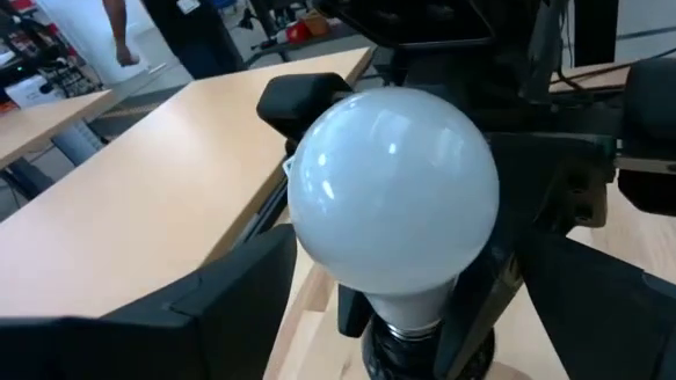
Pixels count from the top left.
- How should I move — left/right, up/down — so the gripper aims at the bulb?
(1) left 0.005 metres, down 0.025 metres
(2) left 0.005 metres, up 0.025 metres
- (2) left 0.005 metres, up 0.025 metres
